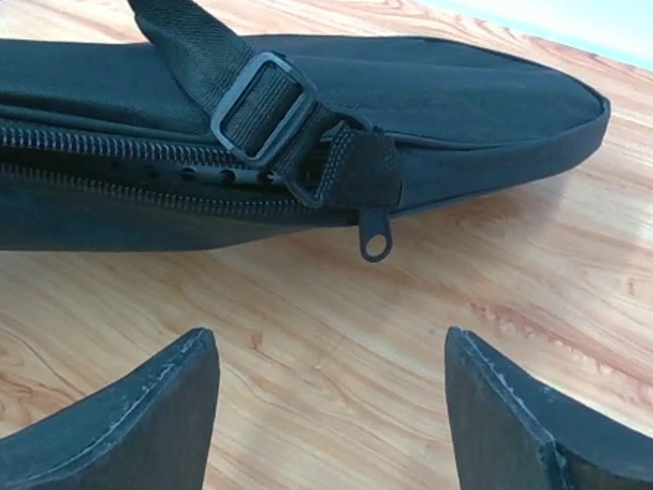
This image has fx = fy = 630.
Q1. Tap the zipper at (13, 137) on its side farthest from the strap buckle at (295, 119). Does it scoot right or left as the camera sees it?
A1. right

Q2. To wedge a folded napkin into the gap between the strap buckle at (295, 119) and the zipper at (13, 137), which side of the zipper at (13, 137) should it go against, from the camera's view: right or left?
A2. right

